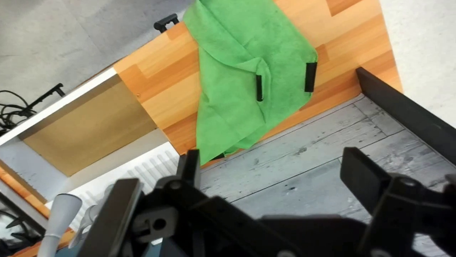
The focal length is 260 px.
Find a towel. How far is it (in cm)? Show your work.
Pixel: (228, 103)
Edge pixels: (200, 82), (316, 70)
Apparent size = sqrt((316 - 200)^2 + (82 - 70)^2) = 117 px
True size: about 19.0 cm
Distance = focal length * true size / apparent size = 260 * 19.0 / 117 = 42.2 cm
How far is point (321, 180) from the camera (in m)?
0.354
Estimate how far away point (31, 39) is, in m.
1.007
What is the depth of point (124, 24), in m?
0.975
